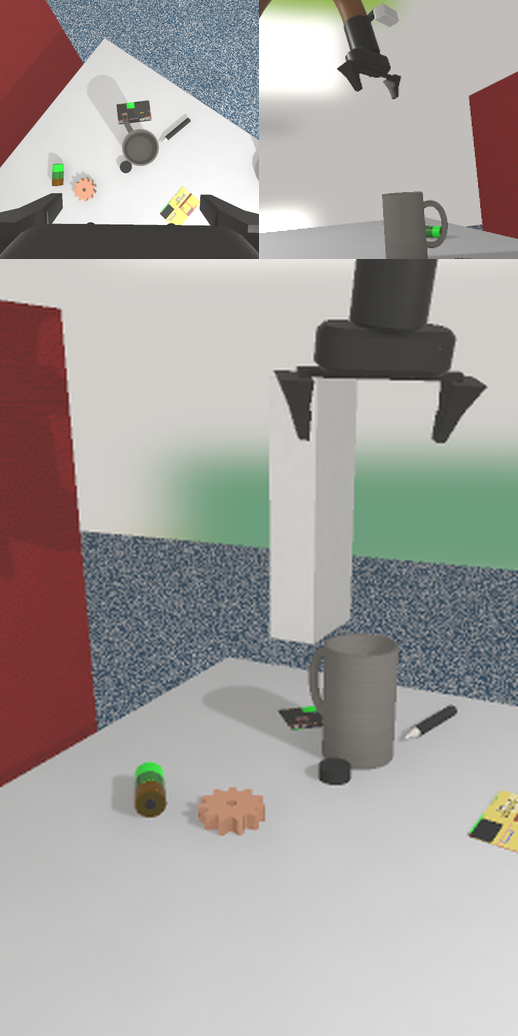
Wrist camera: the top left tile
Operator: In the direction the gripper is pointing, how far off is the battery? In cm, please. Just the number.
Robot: 26.3
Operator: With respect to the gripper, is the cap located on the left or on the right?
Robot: left
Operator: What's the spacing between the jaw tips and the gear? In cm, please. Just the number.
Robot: 31.3
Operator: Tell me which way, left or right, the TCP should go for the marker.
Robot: right
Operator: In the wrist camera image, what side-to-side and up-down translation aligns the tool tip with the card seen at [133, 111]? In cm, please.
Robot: right 0.7, up 6.1
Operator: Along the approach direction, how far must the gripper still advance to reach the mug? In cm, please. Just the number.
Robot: 29.4
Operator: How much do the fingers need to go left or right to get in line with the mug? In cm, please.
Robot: right 2.0
